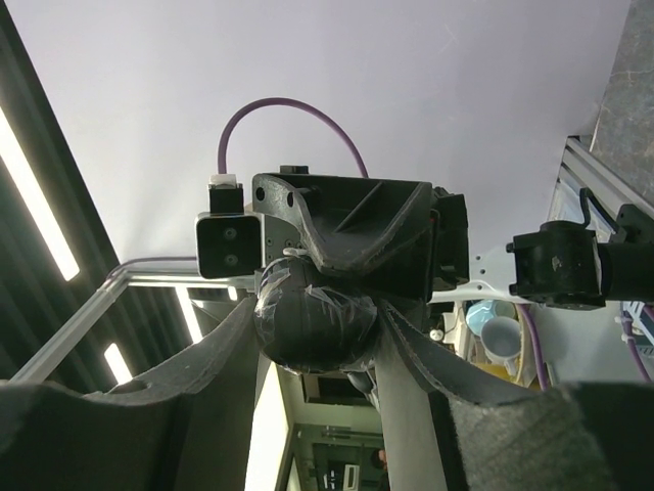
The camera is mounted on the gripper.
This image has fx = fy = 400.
pixel x=646, y=127 depth (cm): 46
pixel x=279, y=57 depth (cm): 65
pixel x=96, y=475 depth (cm): 5
